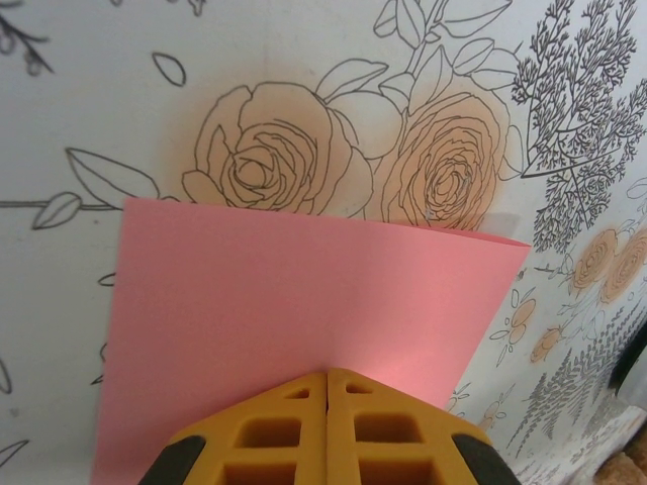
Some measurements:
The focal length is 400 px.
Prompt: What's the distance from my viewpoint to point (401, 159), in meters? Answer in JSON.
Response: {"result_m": 0.077}

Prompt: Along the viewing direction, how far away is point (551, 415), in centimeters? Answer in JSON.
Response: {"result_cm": 22.1}

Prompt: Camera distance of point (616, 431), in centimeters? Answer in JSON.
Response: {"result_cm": 37.5}

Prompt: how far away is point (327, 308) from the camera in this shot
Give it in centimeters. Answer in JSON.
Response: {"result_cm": 8.1}

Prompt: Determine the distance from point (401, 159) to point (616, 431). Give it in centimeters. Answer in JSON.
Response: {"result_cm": 44.5}

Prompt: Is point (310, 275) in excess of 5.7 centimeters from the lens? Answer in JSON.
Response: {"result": true}

